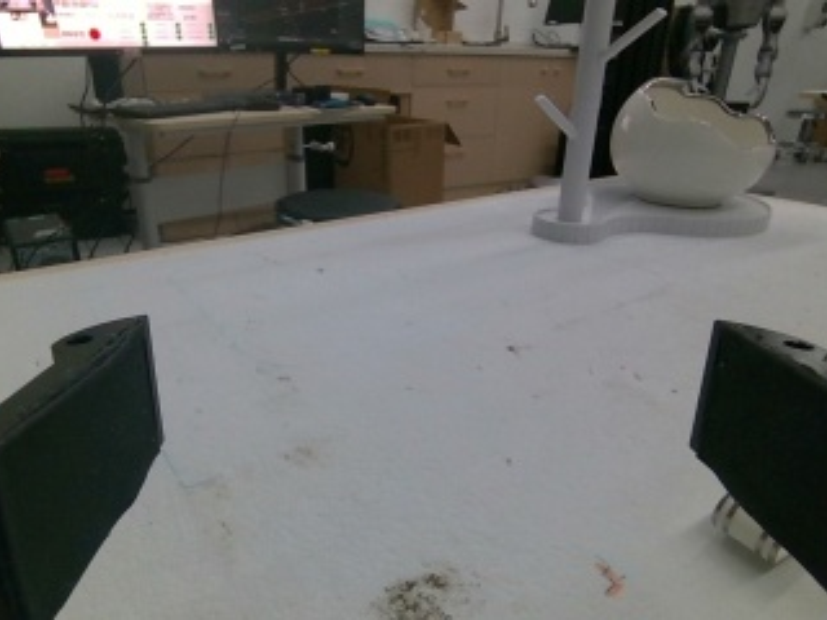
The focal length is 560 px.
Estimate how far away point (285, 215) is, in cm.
130.3
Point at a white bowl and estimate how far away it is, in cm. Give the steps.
Pixel: (691, 148)
Edge pixels: (619, 119), (755, 183)
Size in pixels = sqrt((755 - 619)^2 + (183 - 119)^2) = 150 px
True size ≈ 12.7 cm
Distance = focal length * true size / size in pixels = 560 * 12.7 / 150 = 47.4 cm
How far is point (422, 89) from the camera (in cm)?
278.8
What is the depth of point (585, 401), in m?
0.24
